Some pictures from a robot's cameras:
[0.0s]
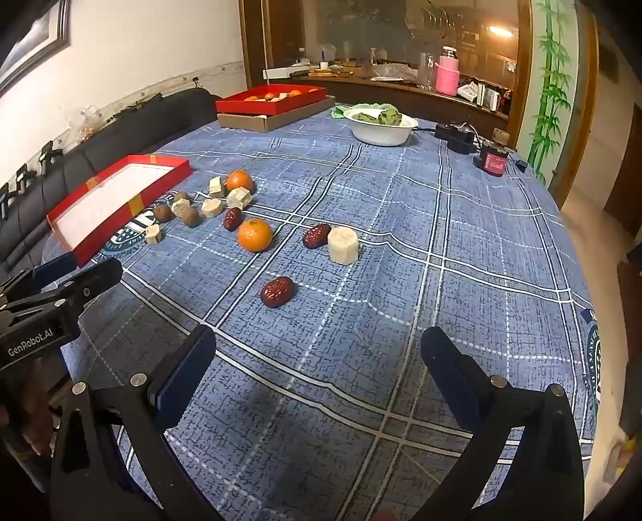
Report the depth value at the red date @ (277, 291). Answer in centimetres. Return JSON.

{"value_cm": 18.2}

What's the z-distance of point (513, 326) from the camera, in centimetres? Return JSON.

{"value_cm": 15.8}

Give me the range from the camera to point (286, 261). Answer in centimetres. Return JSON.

{"value_cm": 22.5}

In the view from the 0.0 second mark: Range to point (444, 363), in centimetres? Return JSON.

{"value_cm": 7.8}

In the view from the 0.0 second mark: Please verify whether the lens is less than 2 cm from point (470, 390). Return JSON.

{"value": false}

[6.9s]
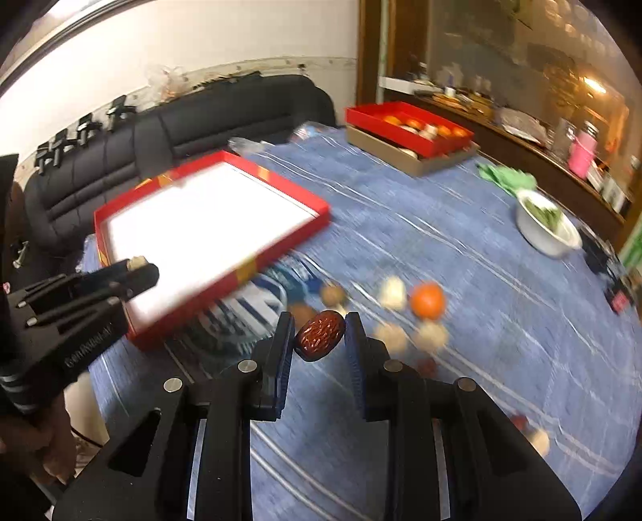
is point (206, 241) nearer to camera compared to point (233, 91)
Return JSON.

{"value": true}

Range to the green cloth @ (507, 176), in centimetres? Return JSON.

{"value_cm": 41.1}

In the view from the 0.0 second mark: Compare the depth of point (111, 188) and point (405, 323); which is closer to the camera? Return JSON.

{"value": "point (405, 323)"}

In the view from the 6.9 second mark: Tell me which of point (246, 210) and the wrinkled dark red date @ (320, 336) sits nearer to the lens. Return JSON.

{"value": "wrinkled dark red date @ (320, 336)"}

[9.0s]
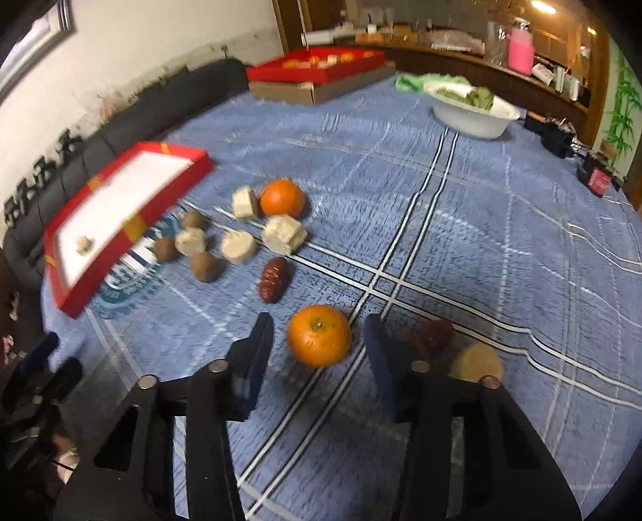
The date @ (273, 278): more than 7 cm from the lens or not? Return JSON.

{"value": true}

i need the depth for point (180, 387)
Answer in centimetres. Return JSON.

{"value_cm": 6.7}

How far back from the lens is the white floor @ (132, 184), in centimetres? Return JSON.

{"value_cm": 30.0}

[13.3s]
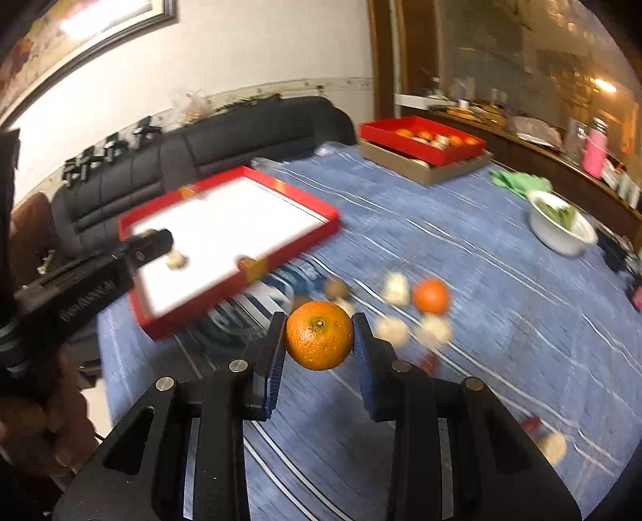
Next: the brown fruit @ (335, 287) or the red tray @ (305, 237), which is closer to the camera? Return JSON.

{"value": "brown fruit"}

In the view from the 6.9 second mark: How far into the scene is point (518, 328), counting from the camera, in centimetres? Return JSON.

{"value_cm": 19.5}

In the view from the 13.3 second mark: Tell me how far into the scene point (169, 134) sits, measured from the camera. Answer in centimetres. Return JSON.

{"value_cm": 97.8}

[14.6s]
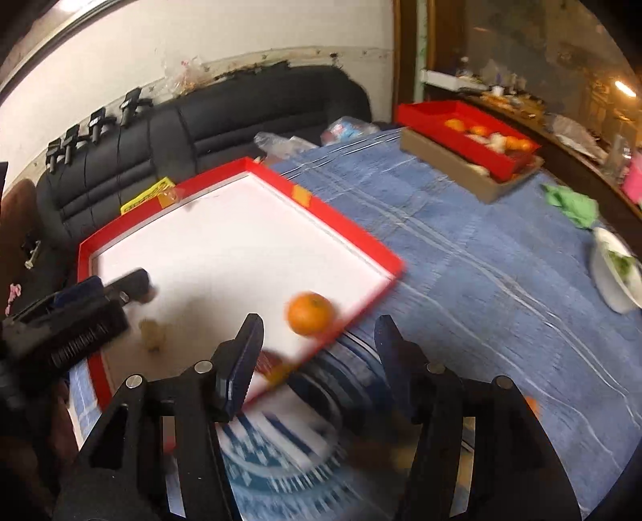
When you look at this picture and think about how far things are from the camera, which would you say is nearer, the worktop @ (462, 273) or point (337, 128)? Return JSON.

{"value": "worktop @ (462, 273)"}

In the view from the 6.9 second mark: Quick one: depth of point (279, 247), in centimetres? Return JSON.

{"value_cm": 25.3}

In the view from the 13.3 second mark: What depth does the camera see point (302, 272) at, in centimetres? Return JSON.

{"value_cm": 26.3}

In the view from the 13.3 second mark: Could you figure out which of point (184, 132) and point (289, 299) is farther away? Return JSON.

{"value": "point (184, 132)"}

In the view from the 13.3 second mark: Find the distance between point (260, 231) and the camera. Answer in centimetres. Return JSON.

{"value_cm": 32.1}

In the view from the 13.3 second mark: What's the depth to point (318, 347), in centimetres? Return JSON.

{"value_cm": 9.8}

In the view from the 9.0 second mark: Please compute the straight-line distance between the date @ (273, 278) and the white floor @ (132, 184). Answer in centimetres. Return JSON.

{"value_cm": 33.5}

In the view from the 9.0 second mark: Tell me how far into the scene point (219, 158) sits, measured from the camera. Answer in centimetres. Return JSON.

{"value_cm": 29.8}

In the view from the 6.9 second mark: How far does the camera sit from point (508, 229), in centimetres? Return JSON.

{"value_cm": 31.3}

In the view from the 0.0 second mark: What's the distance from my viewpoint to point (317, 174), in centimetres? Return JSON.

{"value_cm": 34.1}

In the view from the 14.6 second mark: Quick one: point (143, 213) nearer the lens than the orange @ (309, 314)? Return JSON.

{"value": false}

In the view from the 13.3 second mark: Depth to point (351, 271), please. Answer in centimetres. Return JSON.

{"value_cm": 26.0}

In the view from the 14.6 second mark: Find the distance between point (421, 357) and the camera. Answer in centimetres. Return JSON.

{"value_cm": 8.1}

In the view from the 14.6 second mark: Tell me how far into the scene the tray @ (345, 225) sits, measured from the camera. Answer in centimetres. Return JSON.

{"value_cm": 22.8}

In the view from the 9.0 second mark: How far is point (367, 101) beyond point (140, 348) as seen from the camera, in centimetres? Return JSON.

{"value_cm": 21.6}

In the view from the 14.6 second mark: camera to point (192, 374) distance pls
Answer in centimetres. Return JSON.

{"value_cm": 6.9}

